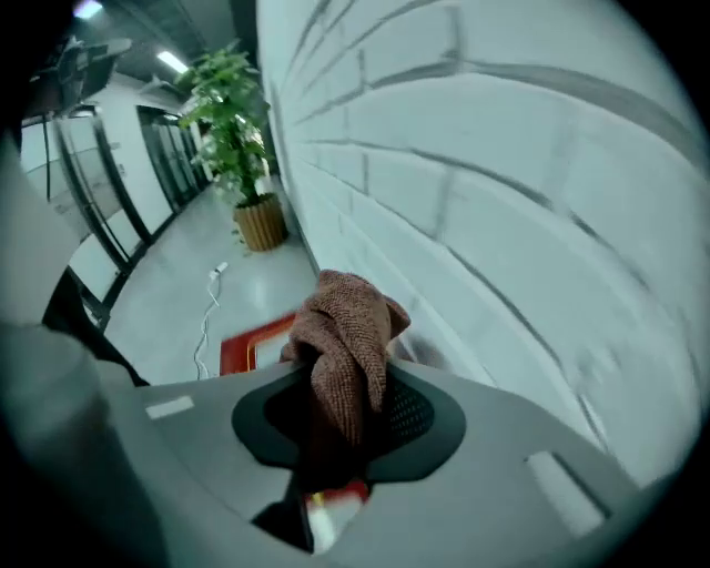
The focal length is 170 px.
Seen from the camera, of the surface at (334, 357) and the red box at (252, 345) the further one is the red box at (252, 345).
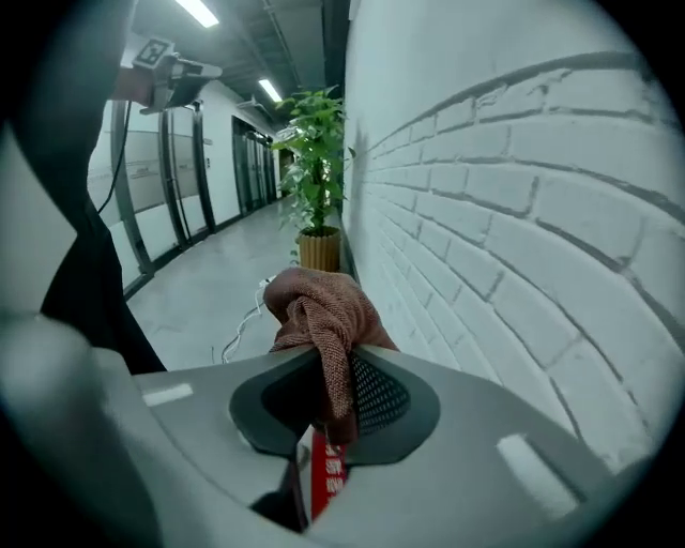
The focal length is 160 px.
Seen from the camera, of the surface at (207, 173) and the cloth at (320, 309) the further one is the surface at (207, 173).
